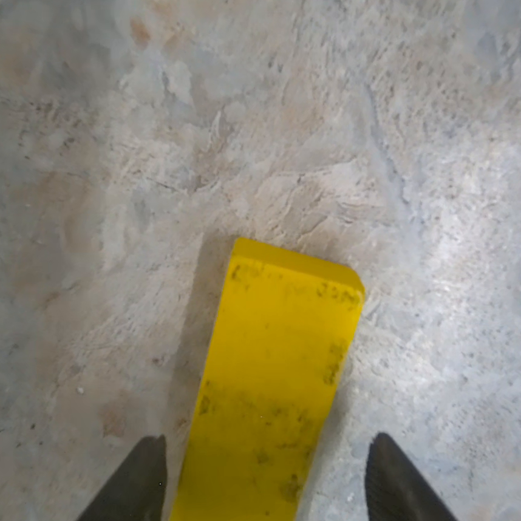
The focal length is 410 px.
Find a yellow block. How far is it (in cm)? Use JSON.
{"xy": [291, 299], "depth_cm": 8.4}
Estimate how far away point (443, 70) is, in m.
0.088
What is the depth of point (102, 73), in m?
0.089
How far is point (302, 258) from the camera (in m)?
0.090
